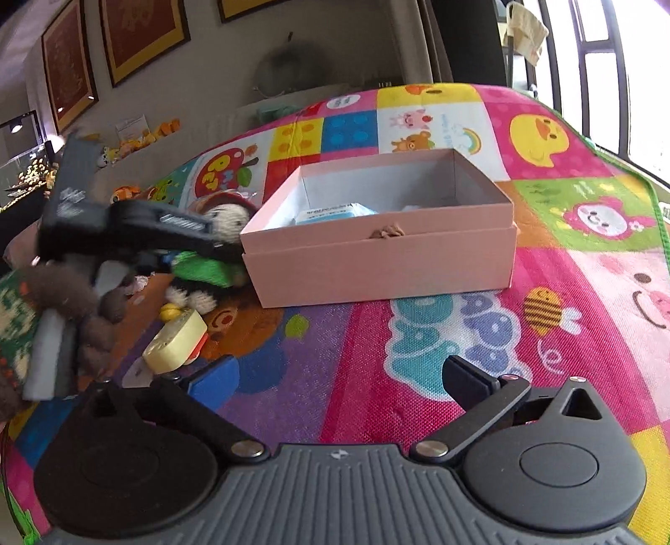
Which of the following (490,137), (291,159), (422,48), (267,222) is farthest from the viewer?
(422,48)

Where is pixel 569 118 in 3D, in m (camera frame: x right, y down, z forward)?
(2.496, -1.794, 2.342)

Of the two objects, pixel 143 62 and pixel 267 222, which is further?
pixel 143 62

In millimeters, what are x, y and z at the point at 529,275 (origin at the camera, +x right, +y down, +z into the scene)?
(154, -7, 221)

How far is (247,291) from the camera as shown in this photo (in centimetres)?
28.1

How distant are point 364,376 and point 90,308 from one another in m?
0.190

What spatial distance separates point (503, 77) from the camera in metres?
0.812

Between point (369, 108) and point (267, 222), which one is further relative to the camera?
point (369, 108)

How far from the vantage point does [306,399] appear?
17.2 cm

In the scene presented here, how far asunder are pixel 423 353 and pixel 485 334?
0.044m

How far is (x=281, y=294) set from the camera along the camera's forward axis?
0.799ft

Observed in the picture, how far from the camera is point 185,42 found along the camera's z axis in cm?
114.1

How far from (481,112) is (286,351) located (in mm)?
506

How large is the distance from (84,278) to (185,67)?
169.9cm

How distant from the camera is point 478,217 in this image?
18.7 centimetres

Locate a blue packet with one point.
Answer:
[335, 215]

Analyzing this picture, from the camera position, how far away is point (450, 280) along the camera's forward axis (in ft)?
0.697

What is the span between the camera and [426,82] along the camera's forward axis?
740 mm
